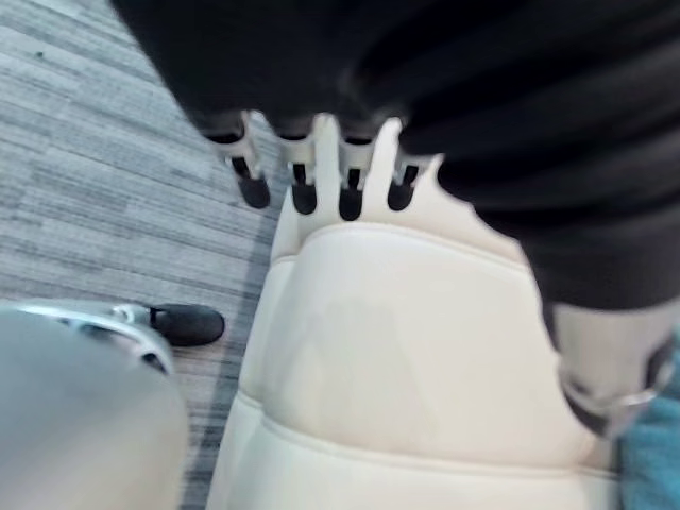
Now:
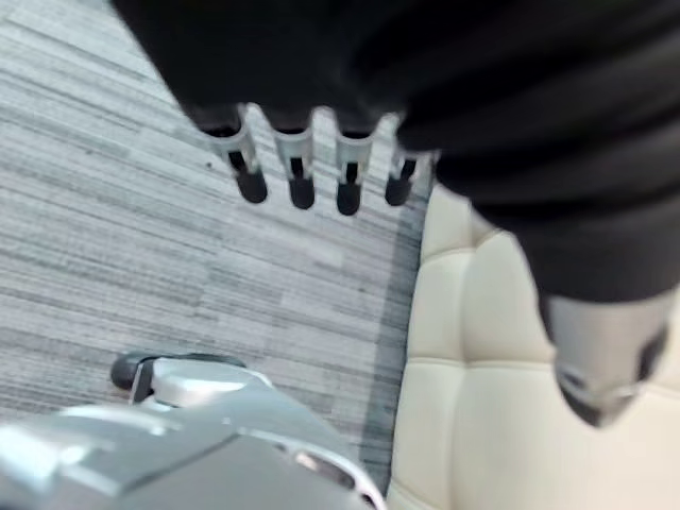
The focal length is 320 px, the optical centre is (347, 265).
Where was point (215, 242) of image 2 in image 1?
[41, 140]
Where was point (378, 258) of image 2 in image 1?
hidden
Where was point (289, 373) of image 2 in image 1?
[135, 286]
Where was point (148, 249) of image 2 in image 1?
out of view
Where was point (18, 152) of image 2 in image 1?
out of view
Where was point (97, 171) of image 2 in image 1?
out of view
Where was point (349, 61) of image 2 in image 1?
on the gripper
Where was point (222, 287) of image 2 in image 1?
[48, 189]
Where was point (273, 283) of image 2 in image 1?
[117, 189]
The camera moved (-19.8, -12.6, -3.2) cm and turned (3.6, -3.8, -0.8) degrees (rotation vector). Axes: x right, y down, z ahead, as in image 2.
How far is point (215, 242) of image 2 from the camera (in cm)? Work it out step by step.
Match in image 1: (41, 140)
Lens distortion: small
Corrected for the turn = (41, 140) rotated by (-3.6, 3.8, 0.8) degrees = (87, 165)
Shift in x = 87 − 215 = -128 px
Pixels from centre = 87 − 347 = -260 px
Depth = (focal length × move right − pixels from centre × move ahead) / shift = (320 × (-19.8) − (-260) × (-3.2)) / (-128) = (-6336 − 832) / (-128) = -7168 / (-128) = 56.0 cm
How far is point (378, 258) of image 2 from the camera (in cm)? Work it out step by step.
Match in image 1: hidden, so can't triangulate
Depth ≈ 67.4 cm
